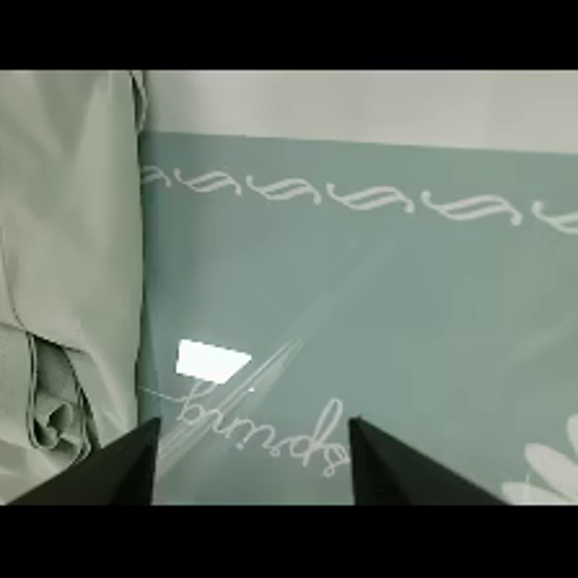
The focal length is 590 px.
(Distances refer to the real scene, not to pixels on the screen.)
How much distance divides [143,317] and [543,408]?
18.5 cm

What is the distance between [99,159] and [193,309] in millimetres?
82

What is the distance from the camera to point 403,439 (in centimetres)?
25.2

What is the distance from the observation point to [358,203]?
0.220 meters

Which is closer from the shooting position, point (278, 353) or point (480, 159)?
point (480, 159)

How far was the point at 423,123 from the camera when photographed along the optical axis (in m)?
0.199

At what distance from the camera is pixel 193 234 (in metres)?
0.262

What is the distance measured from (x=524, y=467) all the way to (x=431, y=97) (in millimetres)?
141

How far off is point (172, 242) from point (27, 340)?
8.5cm

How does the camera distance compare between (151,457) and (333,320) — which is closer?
(151,457)

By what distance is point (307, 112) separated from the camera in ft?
0.709

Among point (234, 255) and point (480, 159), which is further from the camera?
point (234, 255)

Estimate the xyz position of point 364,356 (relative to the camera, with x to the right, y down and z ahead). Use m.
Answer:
(0.031, 0.028, 0.245)

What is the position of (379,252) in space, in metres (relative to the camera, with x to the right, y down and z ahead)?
(0.033, -0.013, 0.224)

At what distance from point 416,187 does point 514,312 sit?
2.14 inches

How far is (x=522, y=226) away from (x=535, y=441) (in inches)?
3.25

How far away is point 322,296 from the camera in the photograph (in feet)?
0.799

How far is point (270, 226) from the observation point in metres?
0.242

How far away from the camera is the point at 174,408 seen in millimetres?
317

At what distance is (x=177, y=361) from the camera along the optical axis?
300mm

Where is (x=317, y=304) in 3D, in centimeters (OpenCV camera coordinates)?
(1.2, 0.6, 24.6)
